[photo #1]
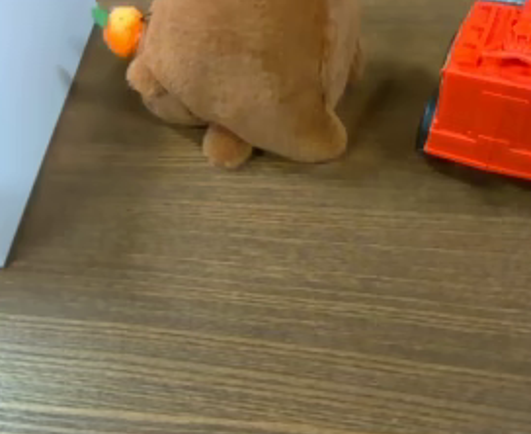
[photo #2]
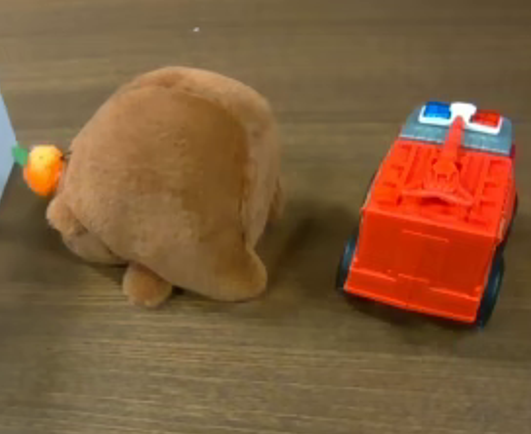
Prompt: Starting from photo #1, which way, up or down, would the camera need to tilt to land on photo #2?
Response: up

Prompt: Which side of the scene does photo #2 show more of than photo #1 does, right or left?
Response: right

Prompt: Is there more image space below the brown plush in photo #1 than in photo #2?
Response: yes

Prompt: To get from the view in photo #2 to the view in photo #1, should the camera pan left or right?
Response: left

